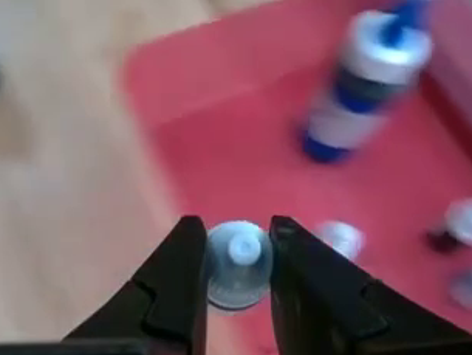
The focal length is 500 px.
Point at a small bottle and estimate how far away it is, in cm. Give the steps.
Position in the image: (234, 264)
Opposite edges: (239, 220), (239, 309)
Size in the image = 309 − 220 = 89 px
True size ≈ 1.9 cm
Distance from the camera = focal length × true size / size in the image = 500 × 1.9 / 89 = 10.7 cm
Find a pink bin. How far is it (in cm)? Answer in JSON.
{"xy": [215, 87], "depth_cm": 29.9}
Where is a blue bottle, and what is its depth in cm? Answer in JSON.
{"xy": [367, 65], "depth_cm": 20.8}
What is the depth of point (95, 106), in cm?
29.4
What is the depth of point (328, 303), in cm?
6.7
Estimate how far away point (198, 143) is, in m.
0.29
